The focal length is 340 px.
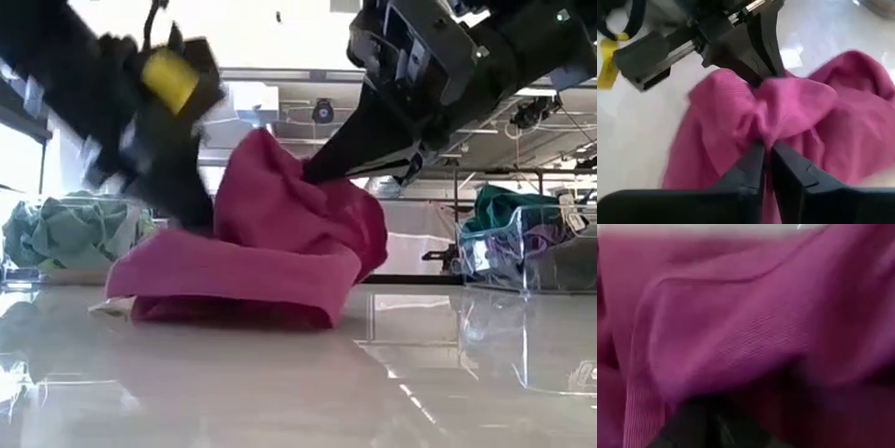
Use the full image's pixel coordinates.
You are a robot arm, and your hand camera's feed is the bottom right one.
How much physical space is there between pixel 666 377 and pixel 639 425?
16 millimetres

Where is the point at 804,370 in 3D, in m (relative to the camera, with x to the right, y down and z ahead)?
(0.016, 0.010, 0.097)

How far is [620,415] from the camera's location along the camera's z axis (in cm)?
9.3

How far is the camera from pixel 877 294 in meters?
0.101

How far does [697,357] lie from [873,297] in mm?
51

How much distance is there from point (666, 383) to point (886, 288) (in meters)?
0.065

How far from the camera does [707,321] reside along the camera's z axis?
0.093 meters

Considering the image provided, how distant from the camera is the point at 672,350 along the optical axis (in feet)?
0.299

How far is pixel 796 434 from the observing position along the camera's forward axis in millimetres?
108

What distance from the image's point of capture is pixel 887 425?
0.114m

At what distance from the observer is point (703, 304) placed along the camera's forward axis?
0.094m

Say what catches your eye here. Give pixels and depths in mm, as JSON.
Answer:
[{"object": "magenta towel", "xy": [686, 395], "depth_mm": 90}]

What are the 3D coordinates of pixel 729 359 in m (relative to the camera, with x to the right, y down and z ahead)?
(-0.005, 0.006, 0.087)

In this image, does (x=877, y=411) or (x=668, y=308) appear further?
(x=877, y=411)

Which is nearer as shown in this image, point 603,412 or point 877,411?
point 603,412

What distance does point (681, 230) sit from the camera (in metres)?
0.229

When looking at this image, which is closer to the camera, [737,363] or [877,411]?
[737,363]
